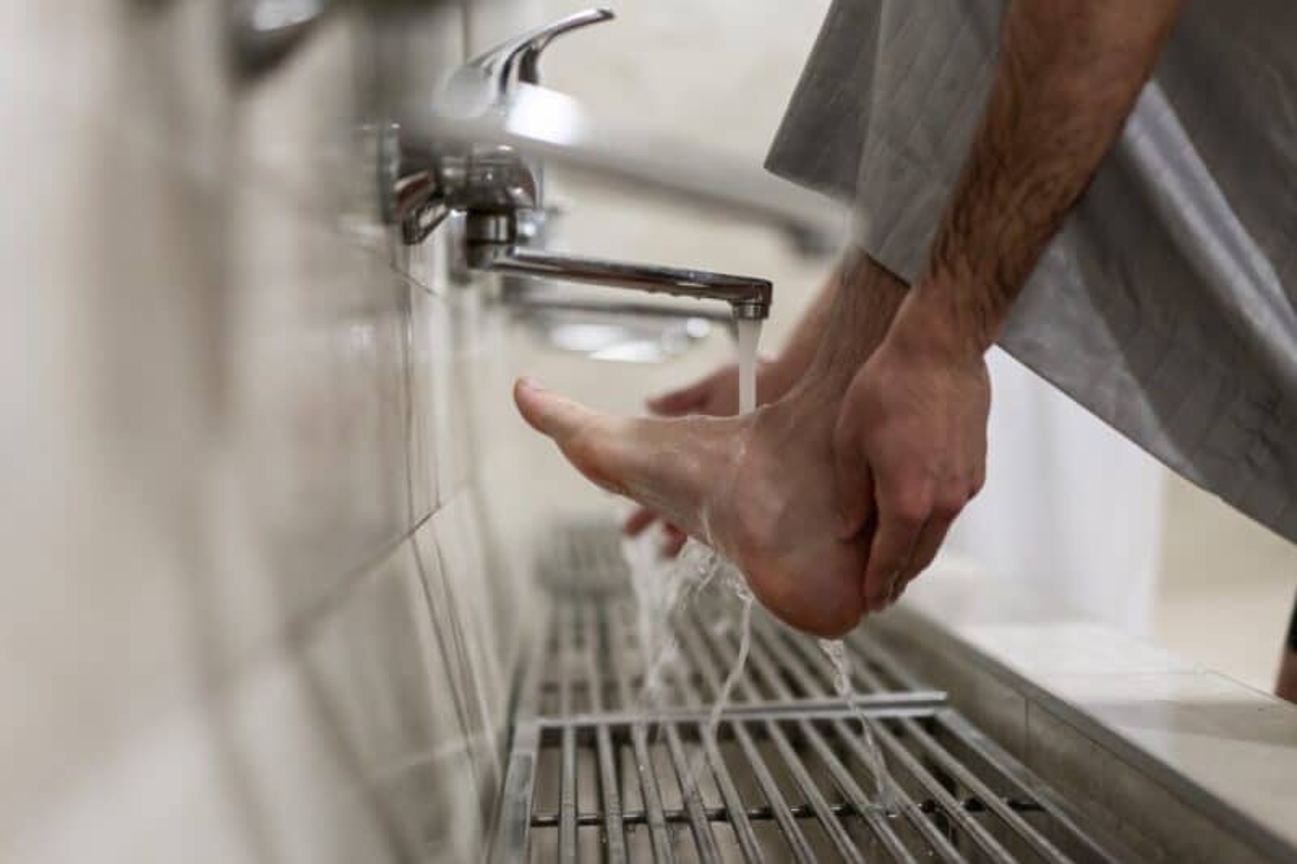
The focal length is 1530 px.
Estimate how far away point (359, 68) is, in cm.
82.9
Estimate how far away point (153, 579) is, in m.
0.62
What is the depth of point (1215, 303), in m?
1.02
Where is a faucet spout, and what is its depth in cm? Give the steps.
Position in the image: (608, 273)
Edge pixels: (469, 243), (770, 299)
Span in the image = √((770 - 469)² + (299 - 243)²) = 306 px
True span ≈ 20.0 cm
Depth = focal length × true span / span in the image = 1530 × 20.0 / 306 = 100.0 cm
